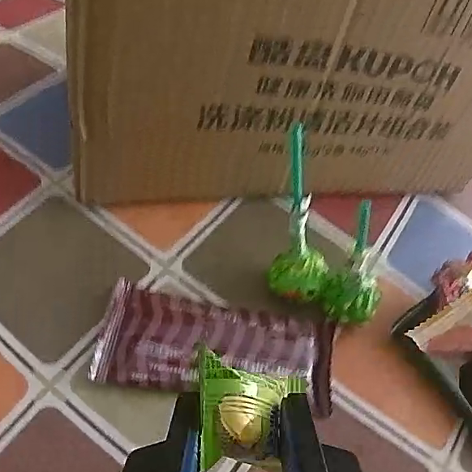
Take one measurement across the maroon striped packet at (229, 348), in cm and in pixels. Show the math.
Real span ≈ 9.4 cm
Opposite edges: (101, 328), (330, 364)
Span in pixels = √((330 − 101)² + (364 − 328)²) = 232 px
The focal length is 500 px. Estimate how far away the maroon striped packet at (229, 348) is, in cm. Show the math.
Distance = focal length × real span ÷ span in pixels = 500 × 9.4 ÷ 232 = 20.3 cm
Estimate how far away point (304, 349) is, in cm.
20.4
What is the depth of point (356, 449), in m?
0.189
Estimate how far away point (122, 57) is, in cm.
16.3
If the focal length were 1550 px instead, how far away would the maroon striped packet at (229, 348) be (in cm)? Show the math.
Distance = focal length × real span ÷ span in pixels = 1550 × 9.4 ÷ 232 = 62.8 cm
